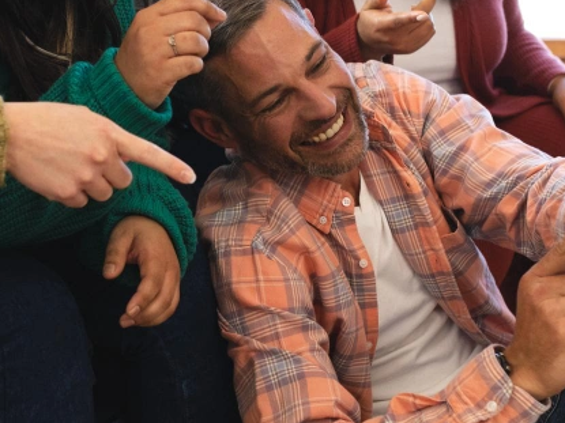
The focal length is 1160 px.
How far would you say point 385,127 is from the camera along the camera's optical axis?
1660 millimetres

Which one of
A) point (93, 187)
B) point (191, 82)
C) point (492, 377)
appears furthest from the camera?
point (191, 82)

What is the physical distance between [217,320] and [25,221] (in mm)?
309

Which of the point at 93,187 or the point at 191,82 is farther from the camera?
the point at 191,82

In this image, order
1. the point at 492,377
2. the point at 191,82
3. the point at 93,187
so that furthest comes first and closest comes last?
the point at 191,82, the point at 492,377, the point at 93,187

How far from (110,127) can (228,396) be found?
1.63 ft

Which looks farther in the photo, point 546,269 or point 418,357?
point 418,357

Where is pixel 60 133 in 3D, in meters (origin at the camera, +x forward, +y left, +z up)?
(1.10, 0.21, 0.07)

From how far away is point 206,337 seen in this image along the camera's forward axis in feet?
4.76

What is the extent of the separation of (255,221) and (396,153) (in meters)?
0.24

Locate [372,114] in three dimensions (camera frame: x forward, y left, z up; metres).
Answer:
(1.67, -0.13, 0.14)

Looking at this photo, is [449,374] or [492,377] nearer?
[492,377]

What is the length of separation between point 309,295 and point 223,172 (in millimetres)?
279

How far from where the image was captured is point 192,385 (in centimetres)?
143

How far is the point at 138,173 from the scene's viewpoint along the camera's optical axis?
146cm

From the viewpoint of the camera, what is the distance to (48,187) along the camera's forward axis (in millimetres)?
1105

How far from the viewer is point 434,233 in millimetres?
1609

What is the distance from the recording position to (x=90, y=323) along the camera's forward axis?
1.44 meters

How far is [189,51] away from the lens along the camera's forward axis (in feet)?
4.43

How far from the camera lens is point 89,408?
1.29m

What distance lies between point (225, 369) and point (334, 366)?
0.16 meters

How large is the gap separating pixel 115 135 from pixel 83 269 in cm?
44

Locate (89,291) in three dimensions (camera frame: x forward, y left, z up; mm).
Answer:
(1474, 248, -104)
